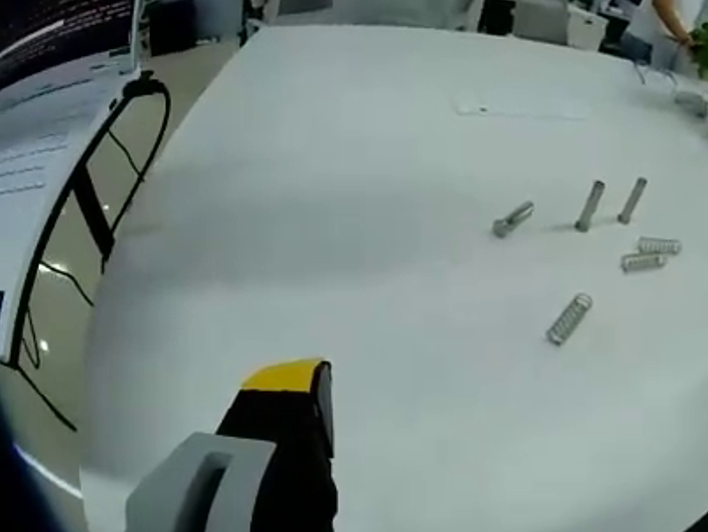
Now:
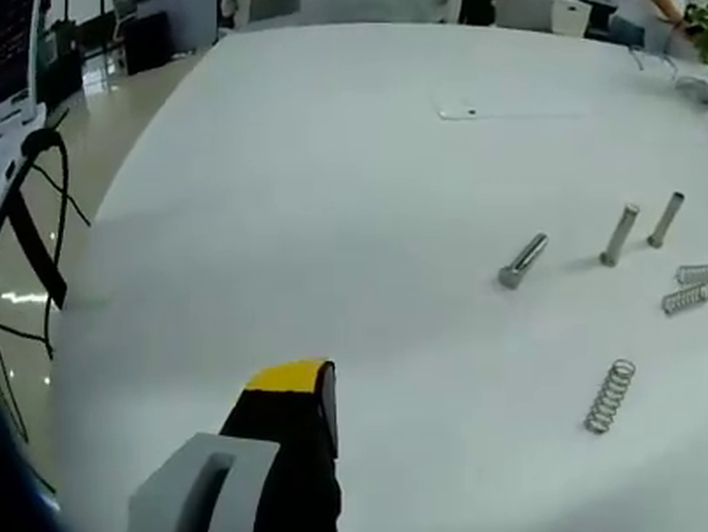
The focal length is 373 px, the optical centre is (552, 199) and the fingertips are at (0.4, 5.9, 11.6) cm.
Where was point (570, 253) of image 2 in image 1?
[551, 220]
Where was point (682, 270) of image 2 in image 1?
[642, 240]
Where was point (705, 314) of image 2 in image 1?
[659, 277]
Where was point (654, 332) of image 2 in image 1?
[612, 282]
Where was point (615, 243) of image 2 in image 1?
[587, 213]
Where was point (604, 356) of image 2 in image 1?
[568, 290]
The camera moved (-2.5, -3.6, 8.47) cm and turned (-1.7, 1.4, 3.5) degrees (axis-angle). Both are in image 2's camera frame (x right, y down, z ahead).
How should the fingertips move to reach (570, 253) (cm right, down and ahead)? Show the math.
In image 1: (551, 220)
Lens distortion: small
Corrected for the turn = (551, 220) rotated by (1.7, -1.4, -3.5) degrees = (543, 209)
Parallax in y = 209 - 253 = -44 px
Pixels from centre = 209 - 199 = 10 px
Depth = (focal length * move down - pixels from centre * move ahead) / parallax = (373 * (-3.6) - 10 * 8.47) / (-44) = (-1342.8 - 84.7) / (-44) = -1427.5 / (-44) = 32.4 cm
Right of the camera = (x - centre x) * depth / focal length = (570 - 552) * 32.4 / 373 = 1.6 cm
Down from the camera = (y - centre y) * depth / focal length = (253 - 199) * 32.4 / 373 = 4.7 cm
From the fingertips = (right, down, depth) - fingertips = (1.6, 4.7, 32.4) - (0.4, 5.9, 11.6) = (1.2, -1.2, 20.8) cm
Between the fingers? no
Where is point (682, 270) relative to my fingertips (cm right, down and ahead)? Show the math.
In image 1: (642, 240)
Lens distortion: too large to triangulate
Estimated depth ~ 31.4 cm
Right of the camera ~ 11.6 cm
Down from the camera ~ 6.3 cm
From the fingertips = (right, down, depth) - fingertips = (11.6, 6.3, 31.4) - (0.4, 5.9, 11.6) = (11.2, 0.4, 19.8) cm
Between the fingers? no
